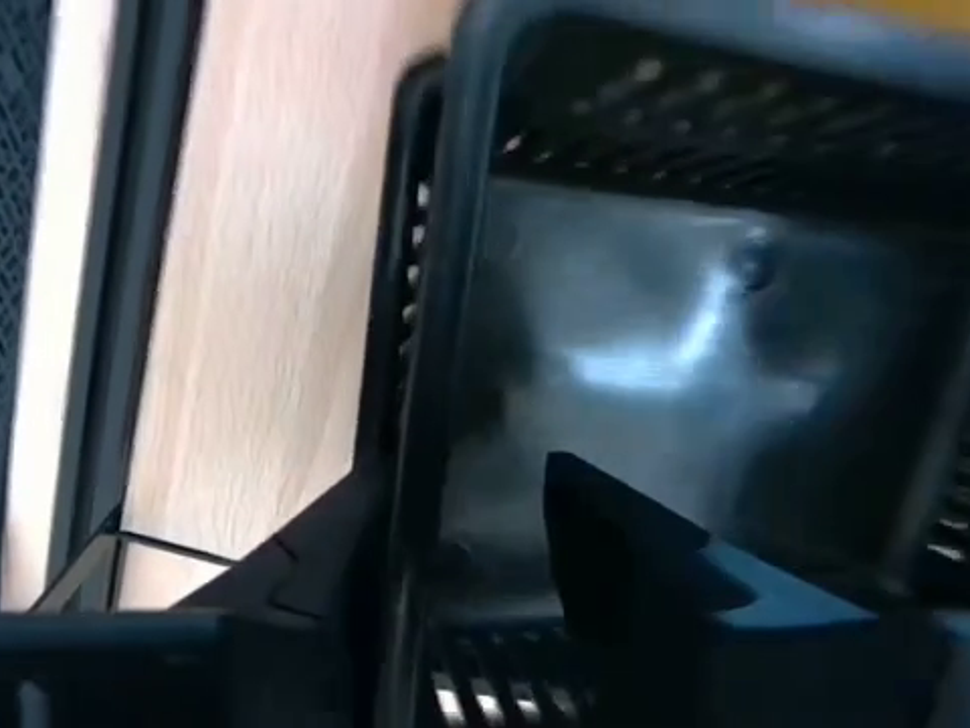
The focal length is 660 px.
Point to the top black basket. Not visible? Then just say "None".
column 706, row 365
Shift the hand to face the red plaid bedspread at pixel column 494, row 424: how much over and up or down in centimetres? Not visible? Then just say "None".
None
